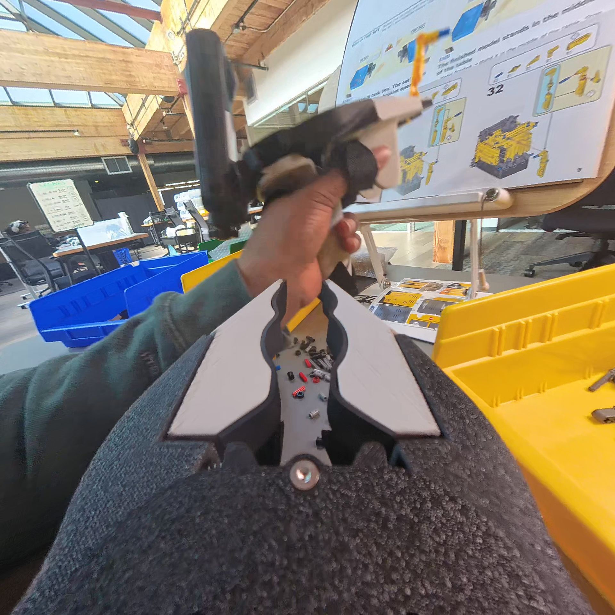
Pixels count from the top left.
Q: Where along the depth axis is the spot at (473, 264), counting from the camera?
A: 0.34 m
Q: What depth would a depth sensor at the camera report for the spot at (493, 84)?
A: 0.25 m
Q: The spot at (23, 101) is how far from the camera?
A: 4.93 m
